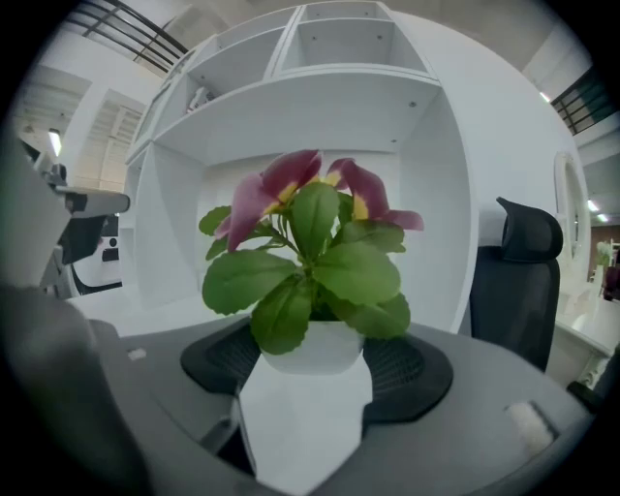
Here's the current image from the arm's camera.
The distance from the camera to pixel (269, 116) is 254 mm.
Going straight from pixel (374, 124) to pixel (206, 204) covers 647 mm.
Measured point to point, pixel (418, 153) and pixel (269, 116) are 332 mm apart.
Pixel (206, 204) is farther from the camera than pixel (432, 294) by 335 mm.
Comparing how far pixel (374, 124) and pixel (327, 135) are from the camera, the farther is pixel (327, 135).
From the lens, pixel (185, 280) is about 431 mm away.
